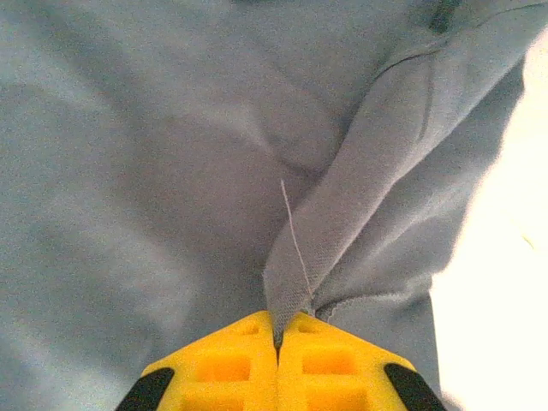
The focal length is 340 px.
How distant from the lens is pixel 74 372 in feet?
0.611

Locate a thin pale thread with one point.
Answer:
[293, 234]

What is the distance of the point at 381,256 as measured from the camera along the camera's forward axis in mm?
185

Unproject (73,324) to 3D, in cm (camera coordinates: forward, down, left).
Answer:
(18.8, 6.7, 11.3)

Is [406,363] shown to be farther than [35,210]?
No

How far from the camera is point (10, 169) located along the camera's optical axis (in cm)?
18.7

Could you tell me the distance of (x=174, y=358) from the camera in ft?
0.223

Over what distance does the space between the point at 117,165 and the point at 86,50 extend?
68 mm

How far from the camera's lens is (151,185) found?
193 mm

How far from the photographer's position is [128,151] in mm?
192

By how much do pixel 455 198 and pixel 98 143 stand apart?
0.213 m

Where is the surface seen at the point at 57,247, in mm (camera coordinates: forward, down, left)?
(188, 24, 122)

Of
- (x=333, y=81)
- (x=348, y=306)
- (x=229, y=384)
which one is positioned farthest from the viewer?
(x=333, y=81)

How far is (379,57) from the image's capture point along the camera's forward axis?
0.659 feet

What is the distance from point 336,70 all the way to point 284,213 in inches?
3.59

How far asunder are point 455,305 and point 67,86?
26.7 cm

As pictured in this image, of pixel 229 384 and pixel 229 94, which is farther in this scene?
pixel 229 94

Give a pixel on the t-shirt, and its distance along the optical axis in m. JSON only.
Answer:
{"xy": [171, 171], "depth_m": 0.194}

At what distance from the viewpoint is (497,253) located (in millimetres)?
214
